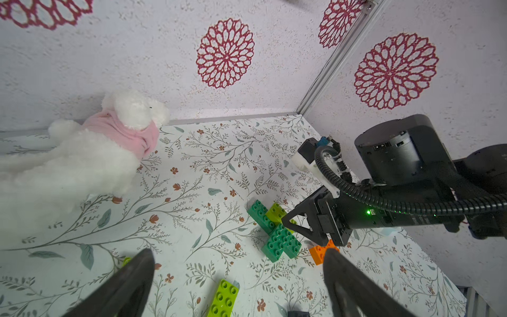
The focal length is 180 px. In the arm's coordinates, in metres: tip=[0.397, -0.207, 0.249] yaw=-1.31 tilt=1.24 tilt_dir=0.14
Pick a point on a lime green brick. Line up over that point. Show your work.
Lime green brick: pixel (224, 304)
Spot straight below the gripper: (184, 305)
Gap right in the picture ≈ 0.058 m
Gap up in the picture ≈ 0.002 m
Picture right, in the arm's axes = (cos(yaw), sin(yaw)) = (cos(-1.31), sin(-1.31)) = (0.258, -0.966)
Picture up, in the arm's axes = (-sin(yaw), cos(yaw)) = (0.966, 0.258)
Move = gap right · picture right + gap up · picture up = 0.058 · (0.258, -0.966) + 0.002 · (0.966, 0.258) = (0.017, -0.056) m
Target = tip + move = (0.397, -0.207) + (0.017, -0.056) = (0.414, -0.263) m
Distance to move = √(0.017² + (-0.056)²) = 0.059 m
Lined up before the move (within 0.02 m)? 0.059 ≥ 0.02, so no
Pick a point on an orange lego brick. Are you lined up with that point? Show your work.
Orange lego brick: pixel (317, 251)
Spot straight below the gripper: (184, 305)
Gap right in the picture ≈ 0.261 m
Gap up in the picture ≈ 0.093 m
Picture right, in the arm's axes = (cos(yaw), sin(yaw)) = (cos(-1.31), sin(-1.31)) = (0.258, -0.966)
Picture up, in the arm's axes = (-sin(yaw), cos(yaw)) = (0.966, 0.258)
Move = gap right · picture right + gap up · picture up = 0.261 · (0.258, -0.966) + 0.093 · (0.966, 0.258) = (0.157, -0.228) m
Target = tip + move = (0.397, -0.207) + (0.157, -0.228) = (0.554, -0.435) m
Distance to move = √(0.157² + (-0.228)²) = 0.277 m
Lined up (within 0.02 m)? 0.277 ≥ 0.02, so no
